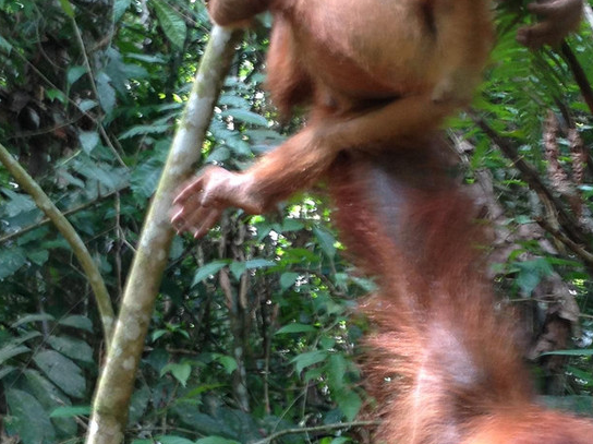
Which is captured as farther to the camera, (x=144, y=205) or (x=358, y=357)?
(x=144, y=205)

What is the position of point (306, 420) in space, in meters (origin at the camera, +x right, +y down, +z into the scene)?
(0.03, 0.68, 3.58)

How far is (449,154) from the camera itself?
223cm

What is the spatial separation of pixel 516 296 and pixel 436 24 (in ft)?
4.07

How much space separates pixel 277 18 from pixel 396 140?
45cm

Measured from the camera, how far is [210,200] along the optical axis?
2168mm

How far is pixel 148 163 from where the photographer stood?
3149 mm

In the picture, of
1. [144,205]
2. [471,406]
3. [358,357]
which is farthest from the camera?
[144,205]

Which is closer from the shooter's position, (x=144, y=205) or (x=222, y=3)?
(x=222, y=3)

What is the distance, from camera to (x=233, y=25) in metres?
2.32

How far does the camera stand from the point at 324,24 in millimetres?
2157

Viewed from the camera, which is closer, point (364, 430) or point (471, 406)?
point (471, 406)

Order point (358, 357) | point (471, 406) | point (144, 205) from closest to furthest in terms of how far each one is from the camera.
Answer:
point (471, 406) < point (358, 357) < point (144, 205)

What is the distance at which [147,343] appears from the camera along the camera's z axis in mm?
3736

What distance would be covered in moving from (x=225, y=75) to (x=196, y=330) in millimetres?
1694

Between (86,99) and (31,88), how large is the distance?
23 centimetres

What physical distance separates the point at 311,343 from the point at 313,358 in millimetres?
725

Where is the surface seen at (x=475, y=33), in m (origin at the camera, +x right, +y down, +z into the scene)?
(0.35, -0.37, 2.06)

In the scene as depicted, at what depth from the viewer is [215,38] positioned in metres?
2.35

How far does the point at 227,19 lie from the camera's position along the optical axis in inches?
91.9

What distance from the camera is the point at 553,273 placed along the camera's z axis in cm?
280

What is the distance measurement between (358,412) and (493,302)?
1023mm

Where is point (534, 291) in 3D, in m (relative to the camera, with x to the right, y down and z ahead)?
(0.69, 0.20, 3.03)
